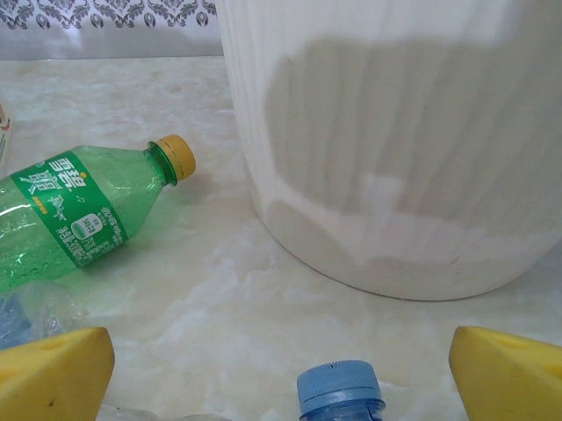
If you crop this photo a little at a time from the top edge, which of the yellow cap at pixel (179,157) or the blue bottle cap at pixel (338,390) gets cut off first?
the yellow cap
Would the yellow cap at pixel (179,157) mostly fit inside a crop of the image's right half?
no
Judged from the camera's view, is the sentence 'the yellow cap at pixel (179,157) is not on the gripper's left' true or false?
false
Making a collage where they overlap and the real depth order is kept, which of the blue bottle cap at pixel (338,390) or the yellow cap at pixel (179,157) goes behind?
the yellow cap
